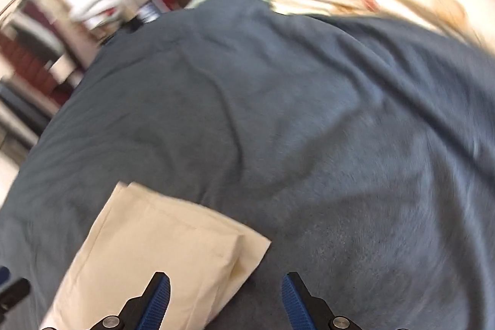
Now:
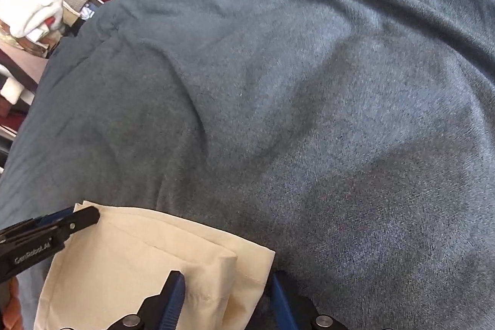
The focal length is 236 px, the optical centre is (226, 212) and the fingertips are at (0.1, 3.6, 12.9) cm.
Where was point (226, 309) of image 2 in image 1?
[233, 268]
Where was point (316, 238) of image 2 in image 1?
[297, 237]
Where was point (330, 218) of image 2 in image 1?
[307, 226]
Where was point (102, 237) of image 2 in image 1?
[144, 216]
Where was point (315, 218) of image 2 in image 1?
[298, 225]
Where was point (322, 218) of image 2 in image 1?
[302, 226]
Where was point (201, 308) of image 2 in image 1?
[215, 263]
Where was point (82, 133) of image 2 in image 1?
[138, 133]
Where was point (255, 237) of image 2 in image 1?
[262, 231]
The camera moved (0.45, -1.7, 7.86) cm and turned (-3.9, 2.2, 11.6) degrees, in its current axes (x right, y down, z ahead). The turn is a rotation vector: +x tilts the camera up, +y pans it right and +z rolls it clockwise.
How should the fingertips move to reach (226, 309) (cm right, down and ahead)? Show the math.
Same point in image 1: (233, 268)
Lens distortion: small
Without the rotation = (233, 268) rotated by (3.9, -2.2, -11.6) degrees = (233, 250)
Parallax in y = 250 - 309 = -59 px
Pixels from centre = 250 - 212 = 38 px
Depth = (focal length * move down - pixels from centre * move ahead) / parallax = (236 * (-1.7) - 38 * 7.86) / (-59) = (-401.2 - 298.68) / (-59) = -699.88 / (-59) = 11.9 cm
Right of the camera ≈ 0.0 cm
Down from the camera ≈ 5.2 cm
Offset = (right, down, depth) - fingertips = (0.0, 5.2, 11.9) - (0.1, 3.6, 12.9) = (-0.1, 1.6, -1.0) cm
If I closed now, would that point be between the fingertips? maybe
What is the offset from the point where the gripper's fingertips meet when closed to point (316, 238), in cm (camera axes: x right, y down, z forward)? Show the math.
Same point in image 1: (297, 237)
Lens distortion: small
Without the rotation = (297, 237) rotated by (3.9, -2.2, -11.6) degrees = (289, 207)
Parallax in y = 207 - 238 = -31 px
Pixels from centre = 207 - 212 = -5 px
Depth = (focal length * move down - pixels from centre * move ahead) / parallax = (236 * (-1.7) - (-5) * 7.86) / (-31) = (-401.2 - (-39.3)) / (-31) = -361.9 / (-31) = 11.7 cm
Right of the camera ≈ 4.7 cm
Down from the camera ≈ 1.4 cm
Offset = (right, down, depth) - fingertips = (4.7, 1.4, 11.7) - (0.1, 3.6, 12.9) = (4.6, -2.2, -1.2) cm
If I closed now, would that point be between the fingertips? no
